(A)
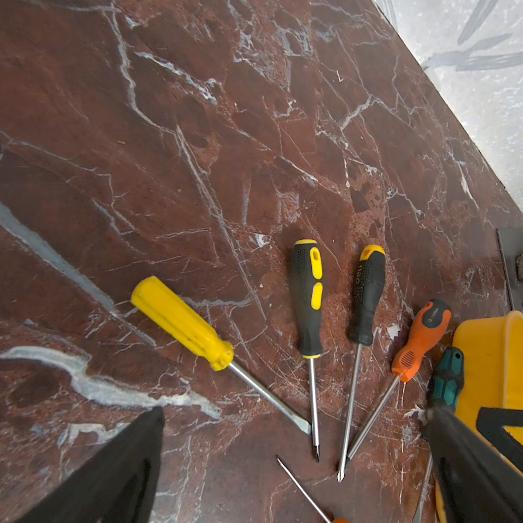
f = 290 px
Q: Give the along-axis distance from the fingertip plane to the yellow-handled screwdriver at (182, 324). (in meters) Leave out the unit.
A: 0.069
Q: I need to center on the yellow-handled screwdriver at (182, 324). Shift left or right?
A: left
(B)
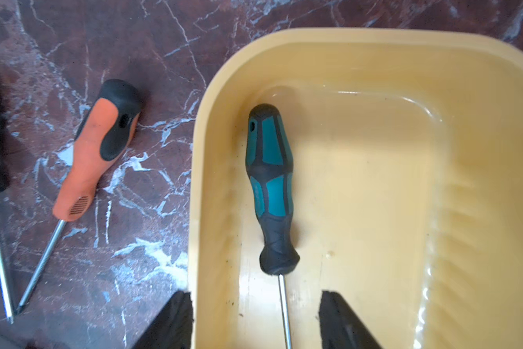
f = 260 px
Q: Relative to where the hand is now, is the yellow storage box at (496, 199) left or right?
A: right
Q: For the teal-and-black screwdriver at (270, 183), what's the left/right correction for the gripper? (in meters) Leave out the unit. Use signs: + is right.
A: +0.008
